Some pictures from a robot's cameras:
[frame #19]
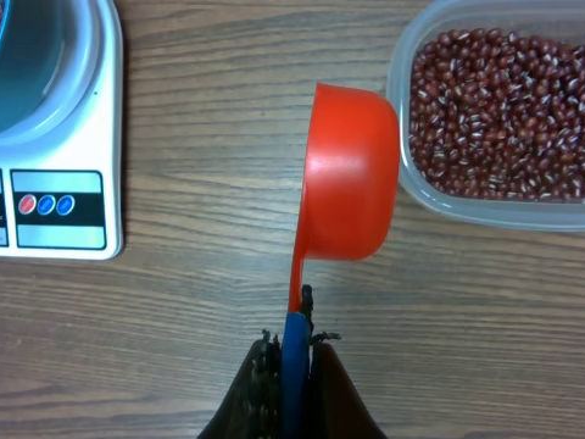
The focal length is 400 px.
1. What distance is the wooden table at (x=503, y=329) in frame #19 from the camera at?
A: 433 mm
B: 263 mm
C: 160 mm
B
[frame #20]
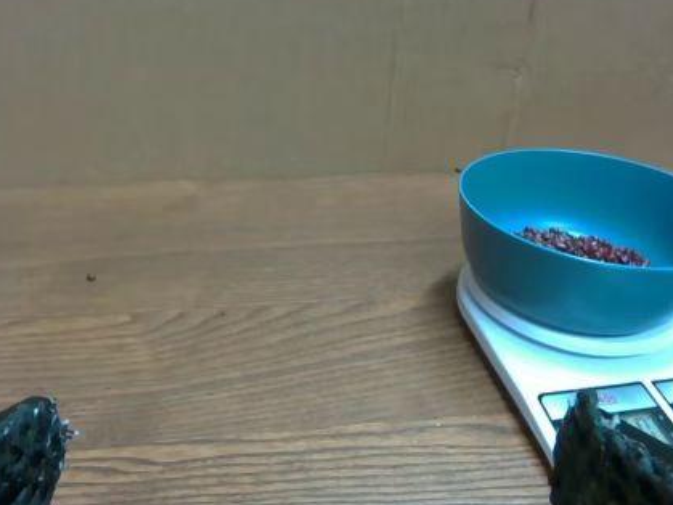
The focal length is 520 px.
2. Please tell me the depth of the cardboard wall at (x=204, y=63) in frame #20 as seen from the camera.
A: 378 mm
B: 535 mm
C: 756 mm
B
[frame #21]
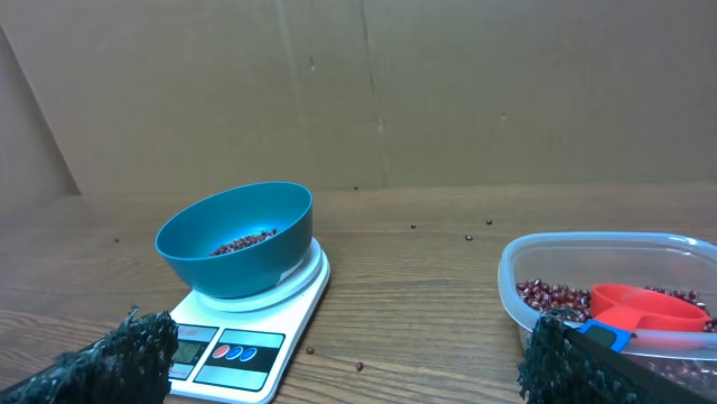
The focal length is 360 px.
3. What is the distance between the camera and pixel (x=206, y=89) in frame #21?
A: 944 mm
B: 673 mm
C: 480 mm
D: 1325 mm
B
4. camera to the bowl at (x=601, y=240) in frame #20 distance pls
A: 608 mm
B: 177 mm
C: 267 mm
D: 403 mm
D
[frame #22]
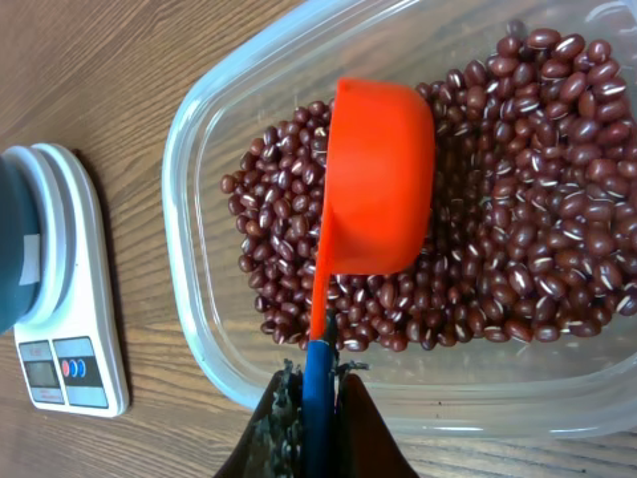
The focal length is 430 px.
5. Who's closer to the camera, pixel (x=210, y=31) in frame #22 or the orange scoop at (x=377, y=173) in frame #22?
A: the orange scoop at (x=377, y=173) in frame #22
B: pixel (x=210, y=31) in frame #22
A
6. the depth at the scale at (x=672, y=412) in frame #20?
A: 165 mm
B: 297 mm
B
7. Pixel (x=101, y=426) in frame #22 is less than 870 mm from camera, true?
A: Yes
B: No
A
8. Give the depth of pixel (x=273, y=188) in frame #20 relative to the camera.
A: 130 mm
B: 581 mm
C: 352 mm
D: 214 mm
B
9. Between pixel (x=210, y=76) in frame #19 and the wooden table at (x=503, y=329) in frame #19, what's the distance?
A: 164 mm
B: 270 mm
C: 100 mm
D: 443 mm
B
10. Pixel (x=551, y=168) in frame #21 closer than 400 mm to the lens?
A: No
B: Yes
A
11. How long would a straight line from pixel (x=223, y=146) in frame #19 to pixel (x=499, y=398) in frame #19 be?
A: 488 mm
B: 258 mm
B
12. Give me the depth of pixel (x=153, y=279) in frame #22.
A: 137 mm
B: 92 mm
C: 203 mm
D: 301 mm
D
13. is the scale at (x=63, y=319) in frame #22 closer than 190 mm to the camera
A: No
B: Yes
A
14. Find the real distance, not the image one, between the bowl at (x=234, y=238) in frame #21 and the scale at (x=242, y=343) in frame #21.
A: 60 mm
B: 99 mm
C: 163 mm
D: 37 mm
C
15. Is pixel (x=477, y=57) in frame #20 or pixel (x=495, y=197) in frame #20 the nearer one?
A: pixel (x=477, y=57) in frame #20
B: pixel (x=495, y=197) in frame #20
B
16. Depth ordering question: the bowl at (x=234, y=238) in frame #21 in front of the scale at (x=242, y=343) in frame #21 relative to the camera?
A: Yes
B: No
B
